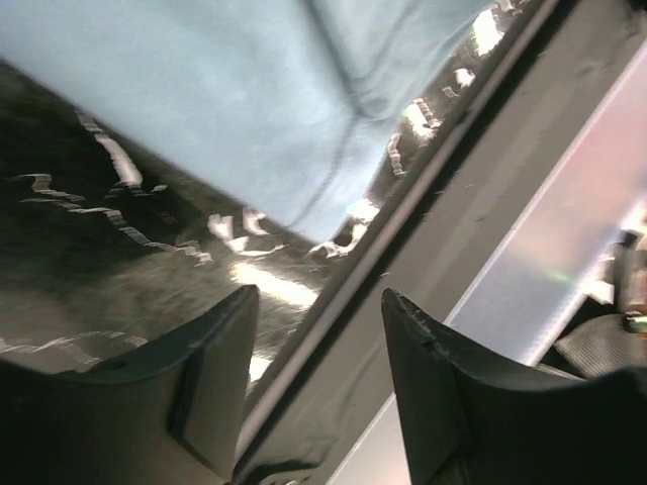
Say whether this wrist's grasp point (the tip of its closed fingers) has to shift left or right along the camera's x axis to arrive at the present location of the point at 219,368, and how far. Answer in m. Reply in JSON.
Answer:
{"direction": "left", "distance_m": 0.025}

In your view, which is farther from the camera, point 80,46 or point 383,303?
point 383,303

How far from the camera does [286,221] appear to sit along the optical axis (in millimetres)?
170

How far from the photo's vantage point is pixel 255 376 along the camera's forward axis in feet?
0.724

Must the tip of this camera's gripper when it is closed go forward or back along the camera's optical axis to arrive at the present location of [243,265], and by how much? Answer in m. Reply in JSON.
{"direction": "forward", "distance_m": 0.029}

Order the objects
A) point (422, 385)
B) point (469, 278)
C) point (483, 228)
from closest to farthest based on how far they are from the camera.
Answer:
point (422, 385) < point (483, 228) < point (469, 278)

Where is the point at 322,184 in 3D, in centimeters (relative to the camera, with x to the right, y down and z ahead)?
(-0.1, -2.7, 17.2)

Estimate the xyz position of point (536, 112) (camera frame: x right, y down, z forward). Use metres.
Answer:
(0.148, -0.093, 0.273)

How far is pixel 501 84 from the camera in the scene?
23.8 centimetres

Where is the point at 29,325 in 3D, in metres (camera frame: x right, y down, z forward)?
(-0.100, 0.027, 0.133)

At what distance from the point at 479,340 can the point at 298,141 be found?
346mm

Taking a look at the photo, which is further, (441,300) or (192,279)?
(441,300)

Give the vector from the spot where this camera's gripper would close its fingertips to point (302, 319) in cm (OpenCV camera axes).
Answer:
(-1.1, 2.2, 7.4)

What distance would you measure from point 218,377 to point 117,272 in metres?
0.070

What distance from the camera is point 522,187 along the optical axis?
1.025ft

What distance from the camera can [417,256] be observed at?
26.5 cm

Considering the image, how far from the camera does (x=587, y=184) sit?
0.409m

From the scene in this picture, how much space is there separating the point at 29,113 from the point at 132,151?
2.8 centimetres

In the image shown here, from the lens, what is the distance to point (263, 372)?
224 mm

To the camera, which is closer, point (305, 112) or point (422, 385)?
point (422, 385)

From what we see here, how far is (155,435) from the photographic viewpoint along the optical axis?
2.45 inches

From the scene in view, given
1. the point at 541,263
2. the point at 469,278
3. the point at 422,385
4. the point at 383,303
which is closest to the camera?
the point at 422,385

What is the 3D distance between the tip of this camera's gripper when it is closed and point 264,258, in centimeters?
4.6

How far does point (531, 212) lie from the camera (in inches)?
13.72

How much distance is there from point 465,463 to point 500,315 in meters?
0.399

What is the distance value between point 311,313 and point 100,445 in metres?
0.175

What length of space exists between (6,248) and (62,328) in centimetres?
3.7
